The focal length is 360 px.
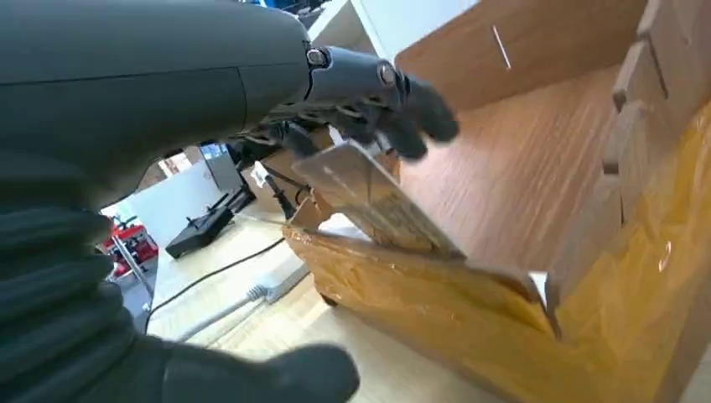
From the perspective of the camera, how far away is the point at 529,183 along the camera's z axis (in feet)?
0.57

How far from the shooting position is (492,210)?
0.18 metres

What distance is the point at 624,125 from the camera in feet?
0.31

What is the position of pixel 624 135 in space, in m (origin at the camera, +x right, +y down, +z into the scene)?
(0.067, -0.019, 0.092)

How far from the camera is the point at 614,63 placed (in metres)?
0.18

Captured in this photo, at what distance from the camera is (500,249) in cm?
16.2

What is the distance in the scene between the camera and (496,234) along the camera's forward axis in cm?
16.9

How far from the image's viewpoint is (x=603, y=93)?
17.8cm

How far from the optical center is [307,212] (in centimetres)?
26.4

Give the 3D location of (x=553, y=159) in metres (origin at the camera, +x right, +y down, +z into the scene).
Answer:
(0.091, -0.023, 0.173)

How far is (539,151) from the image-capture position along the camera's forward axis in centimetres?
18.4

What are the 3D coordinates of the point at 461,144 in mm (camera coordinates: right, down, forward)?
(66, -43, 246)
